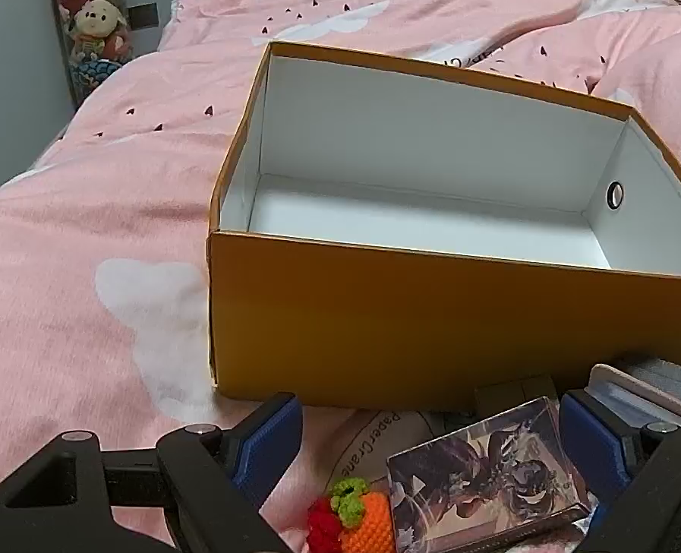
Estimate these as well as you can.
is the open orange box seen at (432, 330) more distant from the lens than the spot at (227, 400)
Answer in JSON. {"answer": false}
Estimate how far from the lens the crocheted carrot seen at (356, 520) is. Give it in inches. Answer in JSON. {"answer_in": 10.0}
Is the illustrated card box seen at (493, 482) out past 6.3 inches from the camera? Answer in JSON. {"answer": true}
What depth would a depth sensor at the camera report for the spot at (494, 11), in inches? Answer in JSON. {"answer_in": 29.7}
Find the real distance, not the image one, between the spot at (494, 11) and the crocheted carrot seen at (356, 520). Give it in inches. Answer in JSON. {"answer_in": 29.3}
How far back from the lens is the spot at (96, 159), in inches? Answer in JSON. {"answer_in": 15.5}
